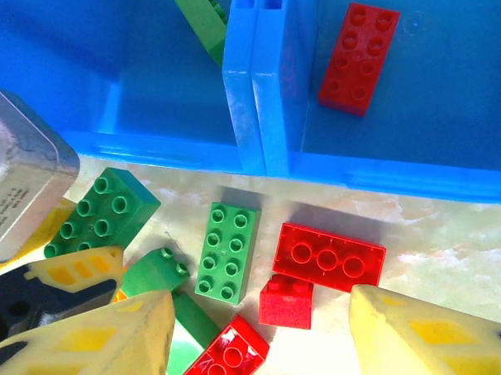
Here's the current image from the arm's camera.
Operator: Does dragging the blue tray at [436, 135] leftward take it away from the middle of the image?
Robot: no
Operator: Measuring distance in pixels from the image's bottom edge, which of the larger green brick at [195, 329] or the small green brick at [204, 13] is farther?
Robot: the small green brick
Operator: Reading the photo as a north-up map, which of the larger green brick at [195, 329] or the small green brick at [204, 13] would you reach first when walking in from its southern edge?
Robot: the larger green brick
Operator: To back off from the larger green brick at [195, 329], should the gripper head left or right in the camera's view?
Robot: right
